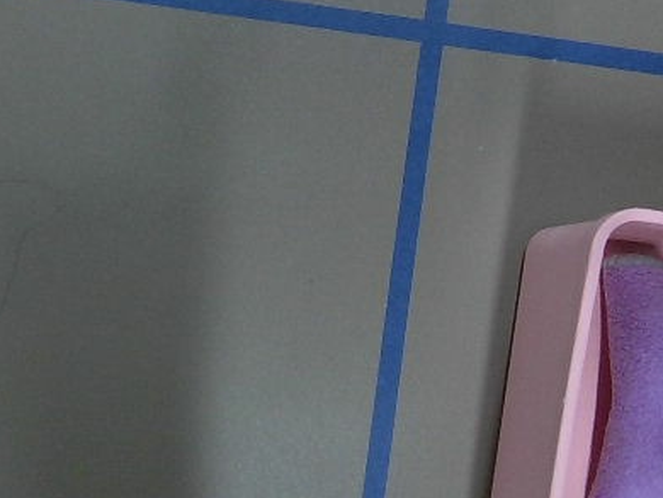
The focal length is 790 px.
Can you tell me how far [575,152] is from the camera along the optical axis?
35.3 cm

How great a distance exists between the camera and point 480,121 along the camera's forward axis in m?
0.350

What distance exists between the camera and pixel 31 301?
34.7 centimetres

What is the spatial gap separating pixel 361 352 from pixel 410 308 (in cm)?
3.0

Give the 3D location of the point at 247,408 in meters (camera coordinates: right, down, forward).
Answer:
(-0.037, 0.071, 0.355)

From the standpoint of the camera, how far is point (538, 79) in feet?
1.148

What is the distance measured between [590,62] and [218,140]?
0.172 m

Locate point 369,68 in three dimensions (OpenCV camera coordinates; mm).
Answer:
(17, -80, 346)

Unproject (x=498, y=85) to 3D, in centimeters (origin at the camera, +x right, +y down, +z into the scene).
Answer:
(7.5, -7.3, 34.9)

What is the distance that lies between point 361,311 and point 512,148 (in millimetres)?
100

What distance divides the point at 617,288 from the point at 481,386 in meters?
0.074

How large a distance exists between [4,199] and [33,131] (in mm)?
32

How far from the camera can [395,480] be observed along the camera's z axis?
14.18 inches

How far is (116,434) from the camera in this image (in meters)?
0.353

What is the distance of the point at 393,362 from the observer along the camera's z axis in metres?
0.356

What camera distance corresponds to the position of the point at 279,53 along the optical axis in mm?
344

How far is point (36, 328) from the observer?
348 mm

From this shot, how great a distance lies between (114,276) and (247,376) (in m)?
0.073
